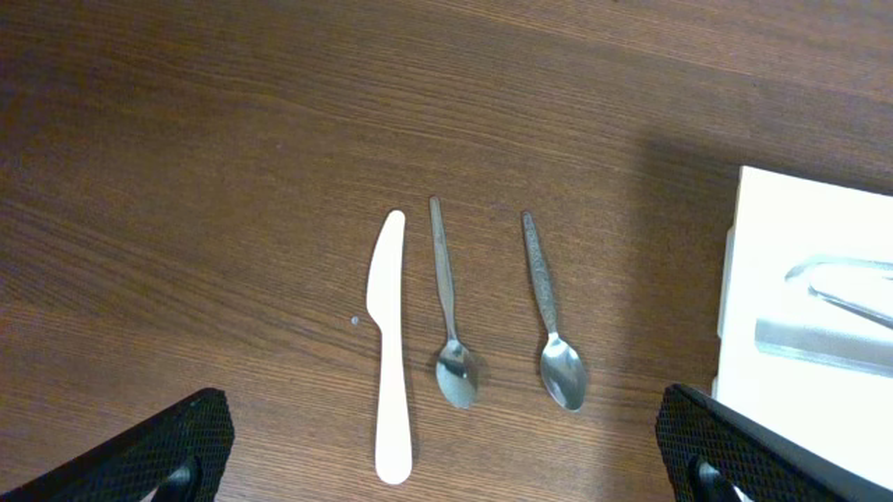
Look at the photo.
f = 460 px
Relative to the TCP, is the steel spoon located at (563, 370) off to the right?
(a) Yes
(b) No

a

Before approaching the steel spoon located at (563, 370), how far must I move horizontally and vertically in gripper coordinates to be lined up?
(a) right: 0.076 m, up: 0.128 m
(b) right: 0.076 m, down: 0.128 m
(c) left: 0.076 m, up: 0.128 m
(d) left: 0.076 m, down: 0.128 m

b

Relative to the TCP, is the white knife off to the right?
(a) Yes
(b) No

b

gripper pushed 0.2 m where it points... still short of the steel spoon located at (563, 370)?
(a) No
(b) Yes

a

